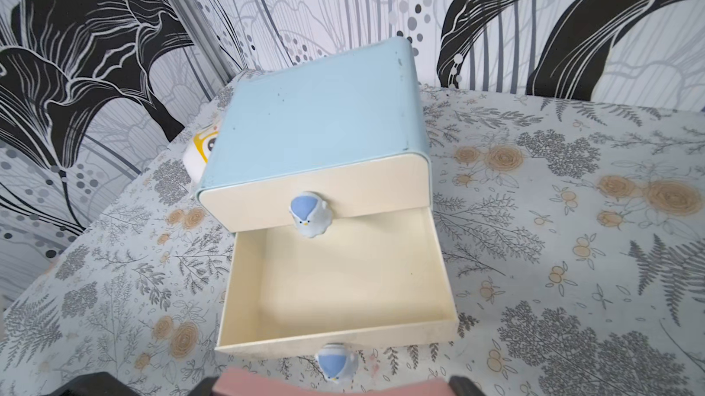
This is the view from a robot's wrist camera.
Prompt: Considering only the vertical axis of the image, is the blue-and-white knob @ column 309, row 214 down or up from the pulled-out drawer @ column 338, row 282?
Response: up

Prompt: For the gripper to line itself up with the blue-and-white knob @ column 309, row 214, does it need to move left or right?
Response: left

